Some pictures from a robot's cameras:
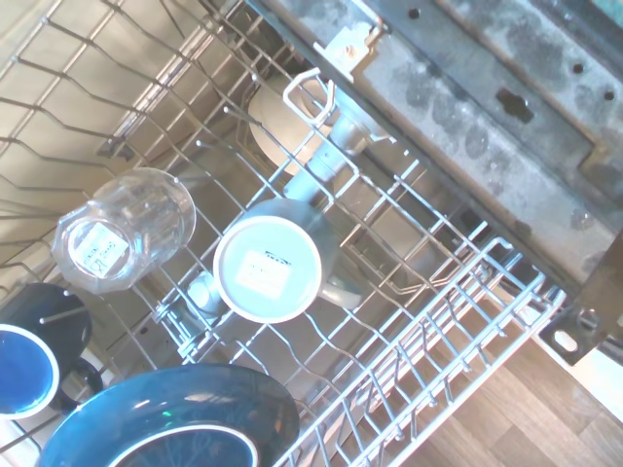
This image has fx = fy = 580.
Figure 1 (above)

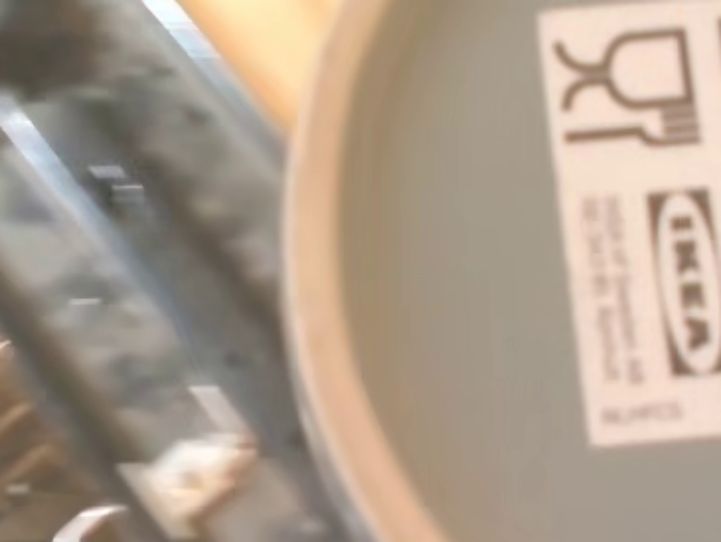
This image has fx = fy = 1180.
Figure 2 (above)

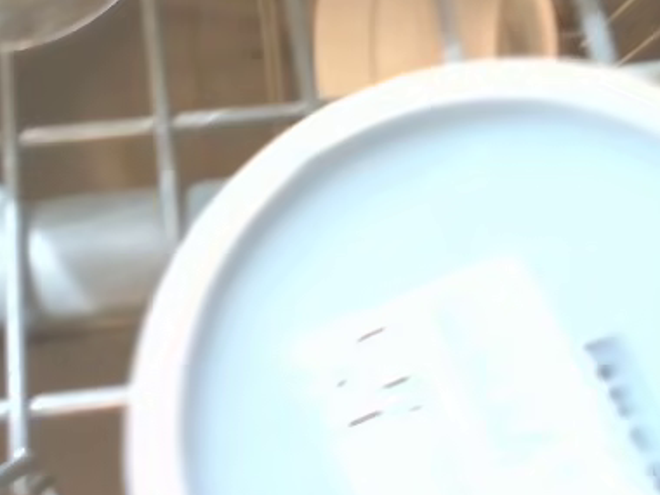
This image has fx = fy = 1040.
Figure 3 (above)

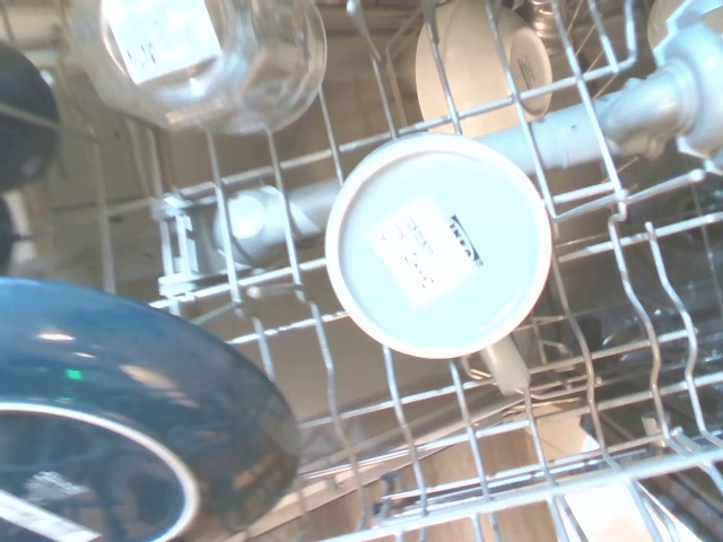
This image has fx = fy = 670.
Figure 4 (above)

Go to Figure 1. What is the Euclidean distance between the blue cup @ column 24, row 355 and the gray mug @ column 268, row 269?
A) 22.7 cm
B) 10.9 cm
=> A)
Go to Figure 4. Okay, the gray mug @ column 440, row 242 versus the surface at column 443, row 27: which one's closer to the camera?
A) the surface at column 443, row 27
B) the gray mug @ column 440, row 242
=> B)
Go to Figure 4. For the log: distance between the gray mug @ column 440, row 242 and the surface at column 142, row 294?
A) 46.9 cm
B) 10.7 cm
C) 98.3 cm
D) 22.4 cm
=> D)
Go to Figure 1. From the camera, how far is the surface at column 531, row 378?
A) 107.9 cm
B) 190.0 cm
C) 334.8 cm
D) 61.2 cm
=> A)
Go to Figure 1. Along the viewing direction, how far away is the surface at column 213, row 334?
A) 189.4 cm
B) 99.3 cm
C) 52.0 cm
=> C)
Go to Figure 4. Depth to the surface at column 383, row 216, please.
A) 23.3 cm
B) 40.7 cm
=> A)
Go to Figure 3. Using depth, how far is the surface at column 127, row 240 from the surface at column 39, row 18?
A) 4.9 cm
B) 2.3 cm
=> A)
